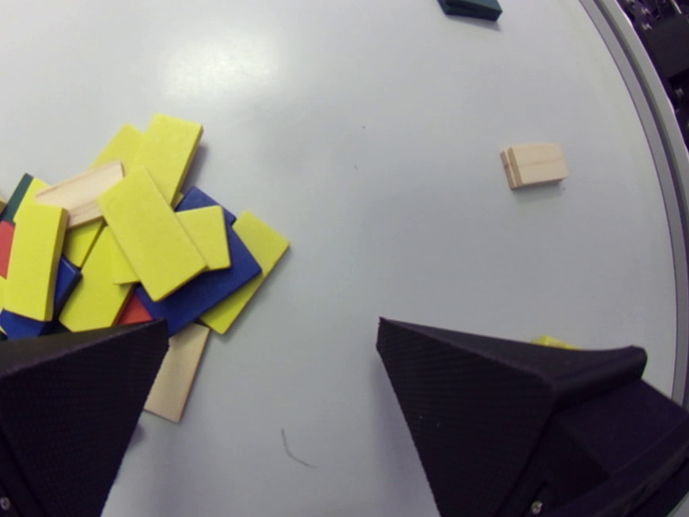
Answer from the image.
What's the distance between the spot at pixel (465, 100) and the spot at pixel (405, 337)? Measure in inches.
They're about 4.9 in apart.
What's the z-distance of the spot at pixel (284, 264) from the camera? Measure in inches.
5.3 in, roughly.
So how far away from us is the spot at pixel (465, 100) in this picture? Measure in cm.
16.2 cm.
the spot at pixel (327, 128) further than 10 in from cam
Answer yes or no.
no
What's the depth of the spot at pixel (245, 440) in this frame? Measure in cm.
It's roughly 12.4 cm from the lens.
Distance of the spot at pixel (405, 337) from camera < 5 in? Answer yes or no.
yes
